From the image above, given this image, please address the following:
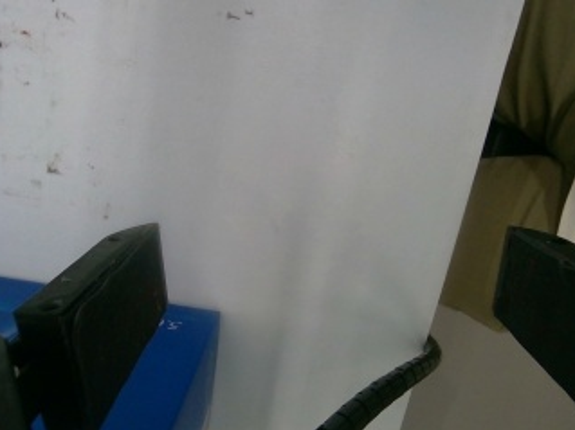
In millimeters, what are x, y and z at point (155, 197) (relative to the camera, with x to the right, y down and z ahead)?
(-82, -11, 245)

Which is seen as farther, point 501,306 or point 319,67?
point 319,67

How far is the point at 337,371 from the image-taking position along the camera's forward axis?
268mm

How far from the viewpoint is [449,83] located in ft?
0.755

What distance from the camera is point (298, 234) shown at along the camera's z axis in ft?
0.817

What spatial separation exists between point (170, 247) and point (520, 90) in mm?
347

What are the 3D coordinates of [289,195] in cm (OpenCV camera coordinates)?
(0.1, -1.2, 24.4)

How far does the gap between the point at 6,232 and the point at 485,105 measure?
0.310 metres

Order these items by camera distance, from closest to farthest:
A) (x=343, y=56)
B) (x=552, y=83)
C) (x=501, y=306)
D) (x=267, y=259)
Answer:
(x=501, y=306), (x=343, y=56), (x=267, y=259), (x=552, y=83)

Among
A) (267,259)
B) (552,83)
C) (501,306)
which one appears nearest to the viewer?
(501,306)

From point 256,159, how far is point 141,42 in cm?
9.5

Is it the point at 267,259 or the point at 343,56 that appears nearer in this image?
the point at 343,56

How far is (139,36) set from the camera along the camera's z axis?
22.7 centimetres

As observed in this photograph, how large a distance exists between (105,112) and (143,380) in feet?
0.508

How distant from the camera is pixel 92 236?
0.251m

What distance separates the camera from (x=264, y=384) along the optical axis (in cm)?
27.1

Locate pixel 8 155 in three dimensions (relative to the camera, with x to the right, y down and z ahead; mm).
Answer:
(-172, -37, 241)

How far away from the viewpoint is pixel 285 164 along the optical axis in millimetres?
240

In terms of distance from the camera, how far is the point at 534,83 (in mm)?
356

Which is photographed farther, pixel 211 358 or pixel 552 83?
pixel 552 83

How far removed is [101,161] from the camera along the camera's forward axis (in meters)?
0.241

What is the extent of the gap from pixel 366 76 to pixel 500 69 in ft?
0.258

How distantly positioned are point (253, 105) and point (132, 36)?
3.13 inches
